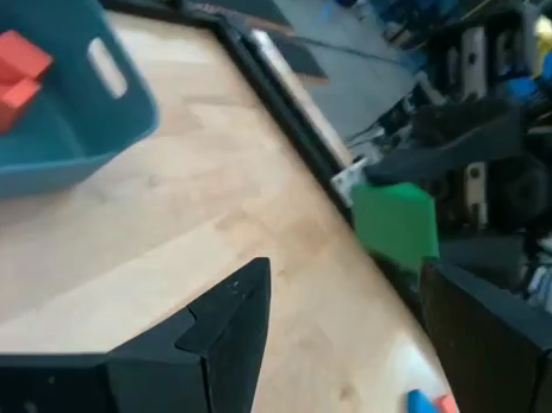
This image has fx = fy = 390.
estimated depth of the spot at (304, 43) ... 363.8 cm
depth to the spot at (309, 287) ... 41.5 cm
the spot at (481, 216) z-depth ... 20.7 cm
